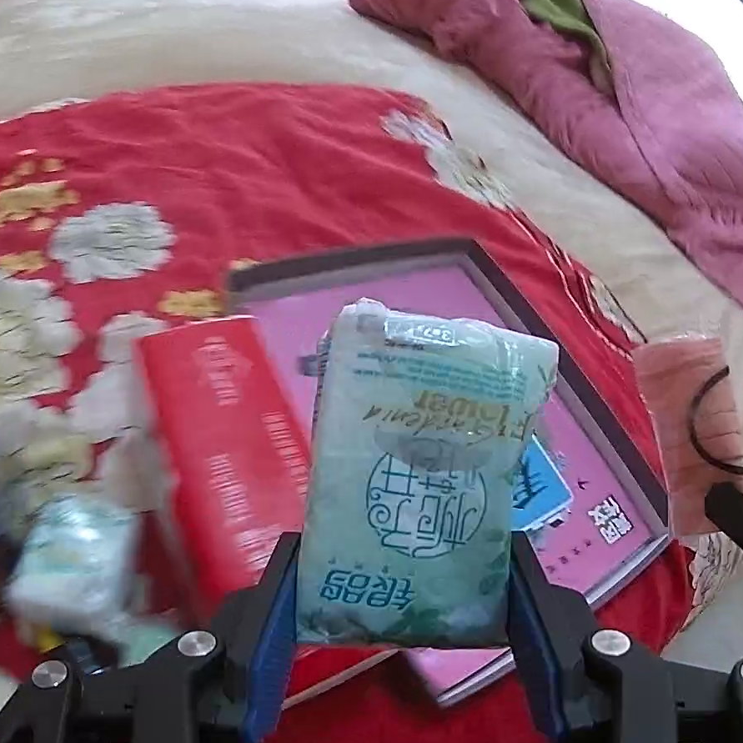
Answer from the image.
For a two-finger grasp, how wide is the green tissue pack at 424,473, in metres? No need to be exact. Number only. 0.04
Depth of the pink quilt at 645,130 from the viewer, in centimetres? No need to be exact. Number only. 69
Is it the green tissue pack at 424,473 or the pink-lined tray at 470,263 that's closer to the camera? green tissue pack
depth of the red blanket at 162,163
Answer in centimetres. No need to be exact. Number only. 42
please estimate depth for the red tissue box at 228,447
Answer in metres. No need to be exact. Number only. 0.21
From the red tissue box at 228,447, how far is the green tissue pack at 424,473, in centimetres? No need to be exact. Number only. 13
